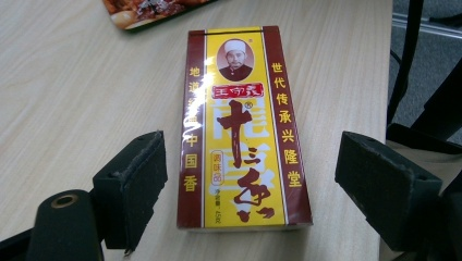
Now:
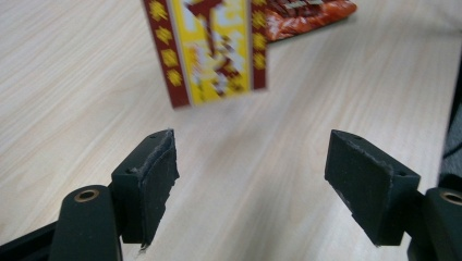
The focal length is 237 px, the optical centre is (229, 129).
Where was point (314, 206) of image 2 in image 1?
hidden
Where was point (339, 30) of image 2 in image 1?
out of view
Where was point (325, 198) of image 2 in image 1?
hidden
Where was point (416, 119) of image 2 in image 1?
[360, 69]
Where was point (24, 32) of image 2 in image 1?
out of view
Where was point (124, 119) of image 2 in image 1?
[30, 116]
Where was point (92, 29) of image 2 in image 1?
out of view
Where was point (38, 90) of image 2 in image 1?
out of view
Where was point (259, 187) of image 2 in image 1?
hidden
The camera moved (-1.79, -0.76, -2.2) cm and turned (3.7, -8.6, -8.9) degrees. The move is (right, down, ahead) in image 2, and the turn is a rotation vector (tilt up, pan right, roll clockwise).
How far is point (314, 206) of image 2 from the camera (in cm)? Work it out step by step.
Match in image 1: hidden, so can't triangulate
Depth by eye ≈ 14.8 cm
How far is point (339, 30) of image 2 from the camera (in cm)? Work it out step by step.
Match in image 1: out of view, so can't triangulate
Depth by eye ≈ 22.3 cm
